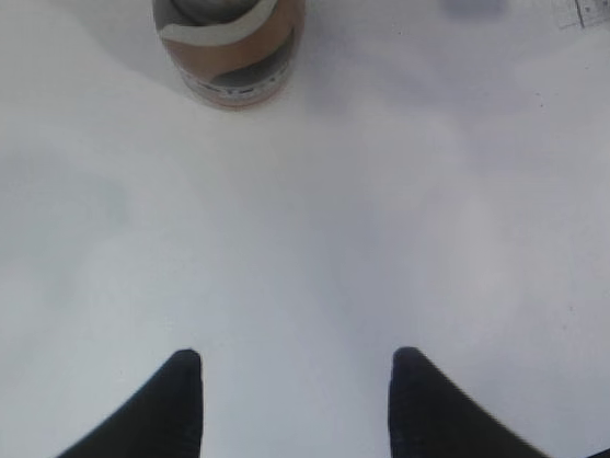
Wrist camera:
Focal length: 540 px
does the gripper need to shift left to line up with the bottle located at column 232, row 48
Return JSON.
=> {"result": true}
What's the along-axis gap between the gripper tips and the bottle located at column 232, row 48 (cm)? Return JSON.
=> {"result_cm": 10.0}
